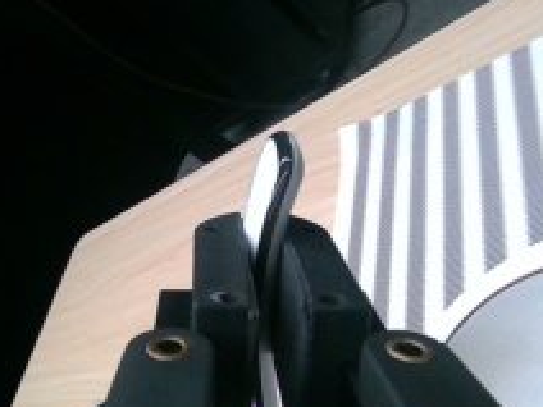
Would you say pixel x=400, y=264 or the point at x=272, y=200 is farther from the camera? Answer in a sentence.
Looking at pixel x=400, y=264 and the point at x=272, y=200, the one further back is pixel x=400, y=264.
How much distance lies between pixel x=108, y=172 and the point at x=272, y=200, point to point in feet? A rough figure will do. Answer in a sentence.
A string stretched from pixel x=108, y=172 to the point at x=272, y=200 would measure 5 feet.
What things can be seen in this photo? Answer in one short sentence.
A gripper, a shiny metal object, a striped placemat, part of a plate, a wooden table and a cable are in view.
What's the distance from my viewpoint to pixel x=108, y=172 in feet? A rough figure will do. Answer in a sentence.
The depth at pixel x=108, y=172 is 5 feet.
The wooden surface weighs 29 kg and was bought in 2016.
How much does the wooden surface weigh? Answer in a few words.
29 kg
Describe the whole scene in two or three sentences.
A dark gripper holds a slim, shiny metal object with a rounded end above a light wooden table. On the right, a grey and white striped placemat lies under a round, pale plate that is only partly in view. The area beyond the table is very dark, with a cable faintly visible.
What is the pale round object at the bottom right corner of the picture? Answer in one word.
Plate
